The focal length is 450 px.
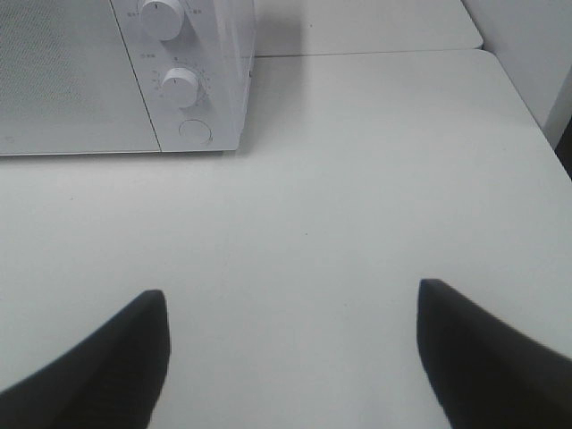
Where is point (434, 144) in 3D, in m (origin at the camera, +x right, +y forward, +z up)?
(0.178, 0.538, 0.064)

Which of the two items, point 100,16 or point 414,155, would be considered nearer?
point 100,16

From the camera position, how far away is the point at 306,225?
0.46 meters

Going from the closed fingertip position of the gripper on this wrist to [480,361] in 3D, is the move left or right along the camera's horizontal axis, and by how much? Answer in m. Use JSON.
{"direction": "right", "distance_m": 0.038}

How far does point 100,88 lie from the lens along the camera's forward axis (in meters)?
0.46

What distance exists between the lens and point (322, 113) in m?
0.59

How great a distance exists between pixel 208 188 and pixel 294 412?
25.8 cm

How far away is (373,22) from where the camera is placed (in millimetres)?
747

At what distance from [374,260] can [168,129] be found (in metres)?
0.26

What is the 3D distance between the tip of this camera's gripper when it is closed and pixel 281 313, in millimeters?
283

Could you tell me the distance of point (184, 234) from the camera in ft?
1.51

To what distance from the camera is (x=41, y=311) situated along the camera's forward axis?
406 millimetres

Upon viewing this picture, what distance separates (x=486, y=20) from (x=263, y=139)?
1.298 ft

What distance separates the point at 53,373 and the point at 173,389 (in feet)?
1.00

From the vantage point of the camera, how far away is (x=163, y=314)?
115 mm

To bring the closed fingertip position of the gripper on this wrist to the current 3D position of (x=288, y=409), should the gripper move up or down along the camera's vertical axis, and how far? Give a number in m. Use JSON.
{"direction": "down", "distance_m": 0.128}

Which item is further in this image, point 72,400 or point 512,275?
point 512,275

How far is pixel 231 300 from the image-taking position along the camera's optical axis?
15.94 inches

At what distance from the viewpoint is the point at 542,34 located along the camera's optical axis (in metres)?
0.52

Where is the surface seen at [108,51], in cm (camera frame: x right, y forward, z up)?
(-16.9, 42.9, 14.0)

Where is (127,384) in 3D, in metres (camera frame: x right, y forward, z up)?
(-0.032, 0.091, -0.038)

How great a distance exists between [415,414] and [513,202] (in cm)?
25.0

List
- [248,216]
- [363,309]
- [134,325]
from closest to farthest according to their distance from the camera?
[134,325] → [363,309] → [248,216]

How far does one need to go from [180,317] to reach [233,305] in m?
0.05

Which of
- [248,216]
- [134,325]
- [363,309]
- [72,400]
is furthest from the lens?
[248,216]

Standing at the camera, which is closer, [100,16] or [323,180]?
[100,16]

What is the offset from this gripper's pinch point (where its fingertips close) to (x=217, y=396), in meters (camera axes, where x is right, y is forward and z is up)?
(-0.053, 0.228, -0.122)
